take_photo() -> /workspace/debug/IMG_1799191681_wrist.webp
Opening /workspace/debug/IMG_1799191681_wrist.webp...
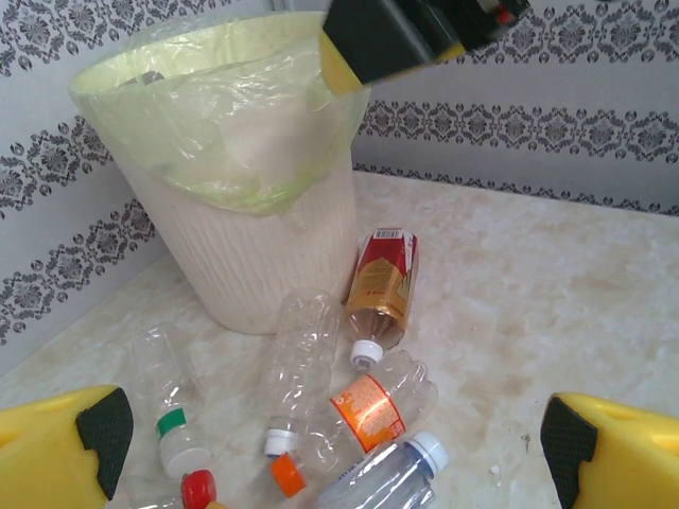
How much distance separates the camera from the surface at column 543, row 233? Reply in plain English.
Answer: In this image, the depth of the surface at column 543, row 233 is roughly 0.557 meters.
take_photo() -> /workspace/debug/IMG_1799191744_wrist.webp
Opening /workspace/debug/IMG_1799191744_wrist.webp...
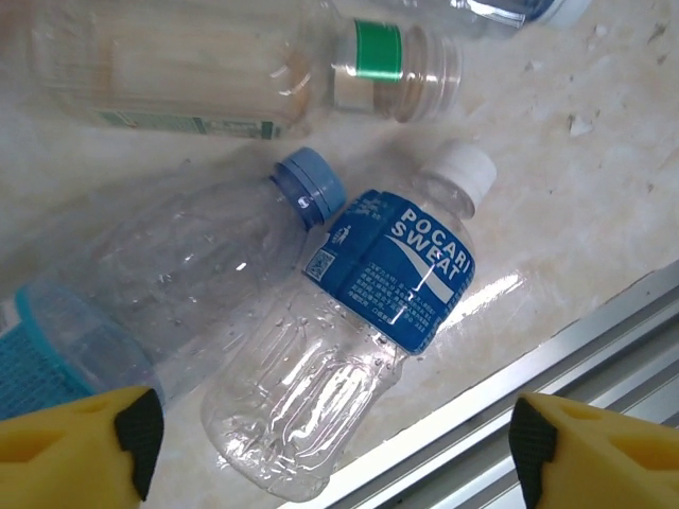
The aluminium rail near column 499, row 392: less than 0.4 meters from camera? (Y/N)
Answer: Y
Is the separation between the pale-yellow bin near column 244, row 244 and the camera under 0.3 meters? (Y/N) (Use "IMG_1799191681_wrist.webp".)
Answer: N
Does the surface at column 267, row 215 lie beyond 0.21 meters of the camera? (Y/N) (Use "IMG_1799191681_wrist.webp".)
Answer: Y
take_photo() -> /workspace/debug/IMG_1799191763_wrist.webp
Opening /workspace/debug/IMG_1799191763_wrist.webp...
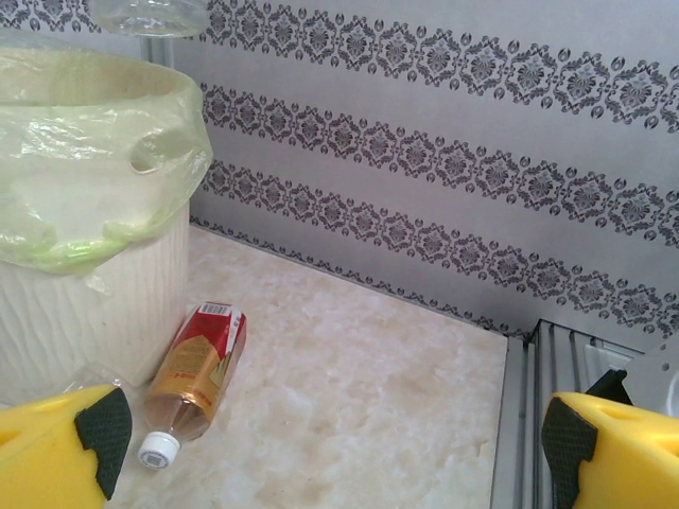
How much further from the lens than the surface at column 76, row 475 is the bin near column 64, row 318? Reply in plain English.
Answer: The distance from the camera to the bin near column 64, row 318 exceeds that to the surface at column 76, row 475 by 0.273 meters.
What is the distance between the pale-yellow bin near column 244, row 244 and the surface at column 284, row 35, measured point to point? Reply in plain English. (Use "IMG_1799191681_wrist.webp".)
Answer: From the pale-yellow bin near column 244, row 244 to the surface at column 284, row 35 it is 0.268 meters.
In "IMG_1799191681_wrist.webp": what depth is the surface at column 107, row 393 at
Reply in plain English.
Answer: The image puts the surface at column 107, row 393 at a depth of 0.086 meters.
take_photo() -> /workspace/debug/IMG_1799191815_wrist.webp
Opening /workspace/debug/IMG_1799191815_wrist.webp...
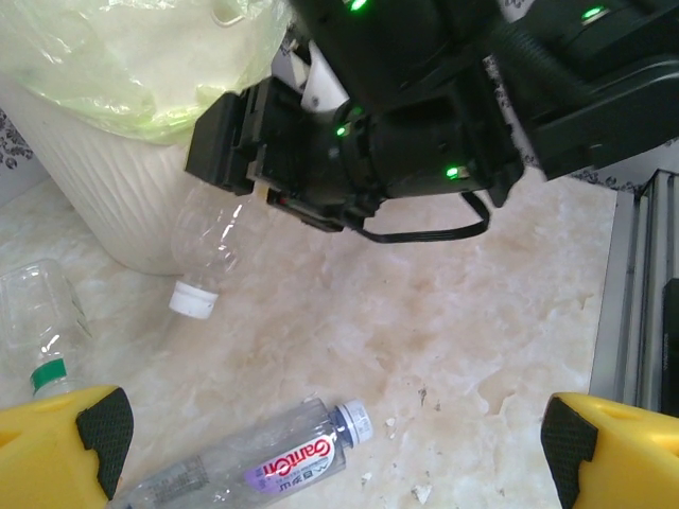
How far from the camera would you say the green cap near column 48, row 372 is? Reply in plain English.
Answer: The depth at the green cap near column 48, row 372 is 0.332 meters.
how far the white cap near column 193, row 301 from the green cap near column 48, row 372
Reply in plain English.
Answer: Taking depth into account, the white cap near column 193, row 301 and the green cap near column 48, row 372 are 0.141 meters apart.
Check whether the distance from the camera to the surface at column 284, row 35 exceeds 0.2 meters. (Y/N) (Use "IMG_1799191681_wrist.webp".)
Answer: Y
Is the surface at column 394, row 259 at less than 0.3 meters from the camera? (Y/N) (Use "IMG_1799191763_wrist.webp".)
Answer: N
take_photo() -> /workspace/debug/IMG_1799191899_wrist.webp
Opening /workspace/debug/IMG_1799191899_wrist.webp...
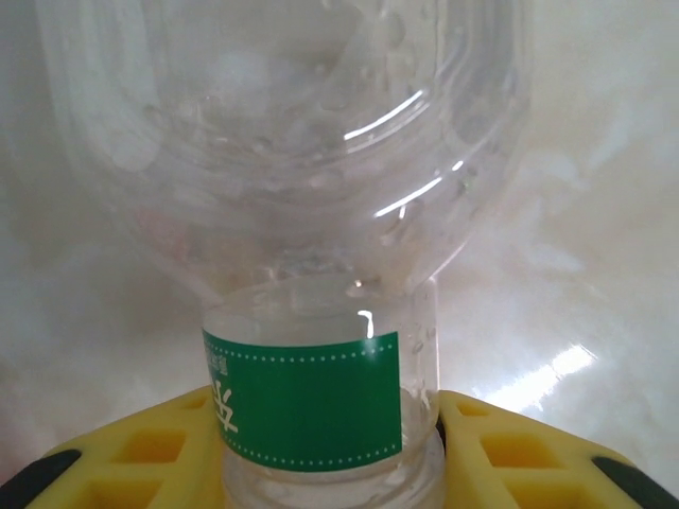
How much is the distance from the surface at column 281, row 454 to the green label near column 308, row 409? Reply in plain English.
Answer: The actual distance between the surface at column 281, row 454 and the green label near column 308, row 409 is close to 0.008 meters.
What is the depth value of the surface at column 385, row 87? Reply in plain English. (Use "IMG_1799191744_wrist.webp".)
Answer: The surface at column 385, row 87 sits 0.171 meters from the camera.
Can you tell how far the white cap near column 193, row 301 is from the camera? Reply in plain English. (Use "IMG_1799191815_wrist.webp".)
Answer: The camera sees the white cap near column 193, row 301 at a depth of 0.309 meters.
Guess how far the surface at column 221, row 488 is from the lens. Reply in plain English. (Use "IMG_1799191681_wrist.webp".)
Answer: The depth of the surface at column 221, row 488 is 0.367 meters.
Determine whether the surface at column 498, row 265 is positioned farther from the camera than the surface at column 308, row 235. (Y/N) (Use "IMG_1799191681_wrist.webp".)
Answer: Y
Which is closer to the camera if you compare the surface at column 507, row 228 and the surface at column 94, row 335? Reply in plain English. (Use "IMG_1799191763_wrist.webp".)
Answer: Depth-wise, of the surface at column 507, row 228 and the surface at column 94, row 335, the nearer is the surface at column 94, row 335.
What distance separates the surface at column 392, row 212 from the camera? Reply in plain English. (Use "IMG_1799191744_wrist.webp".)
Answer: The surface at column 392, row 212 appears at a camera distance of 0.160 meters.
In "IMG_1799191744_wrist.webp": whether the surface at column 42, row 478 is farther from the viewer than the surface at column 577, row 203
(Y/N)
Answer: N
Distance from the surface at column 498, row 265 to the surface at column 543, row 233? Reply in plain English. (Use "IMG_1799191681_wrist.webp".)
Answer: Measured in 3D, the distance from the surface at column 543, row 233 to the surface at column 498, row 265 is 0.092 meters.
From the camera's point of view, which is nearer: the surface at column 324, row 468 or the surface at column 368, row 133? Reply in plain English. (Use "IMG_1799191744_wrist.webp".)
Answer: Comparing the surface at column 324, row 468 and the surface at column 368, row 133, the smaller distance from the camera belongs to the surface at column 324, row 468.
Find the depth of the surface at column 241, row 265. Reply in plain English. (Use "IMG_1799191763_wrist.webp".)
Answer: The surface at column 241, row 265 appears at a camera distance of 0.677 meters.
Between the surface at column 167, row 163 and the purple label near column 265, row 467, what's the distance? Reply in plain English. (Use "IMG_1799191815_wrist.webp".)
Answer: As the crow flies, the surface at column 167, row 163 to the purple label near column 265, row 467 is 0.244 meters.
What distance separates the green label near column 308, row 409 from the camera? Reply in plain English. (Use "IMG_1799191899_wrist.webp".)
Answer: The distance from the camera to the green label near column 308, row 409 is 0.058 meters.
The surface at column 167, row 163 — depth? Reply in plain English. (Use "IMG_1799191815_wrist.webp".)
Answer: The depth of the surface at column 167, row 163 is 0.341 meters.
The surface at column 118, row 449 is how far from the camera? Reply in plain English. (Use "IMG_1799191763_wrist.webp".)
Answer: The depth at the surface at column 118, row 449 is 0.090 meters.
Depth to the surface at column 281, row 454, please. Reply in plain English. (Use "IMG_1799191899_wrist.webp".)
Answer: Looking through the camera, the surface at column 281, row 454 is about 0.060 meters away.
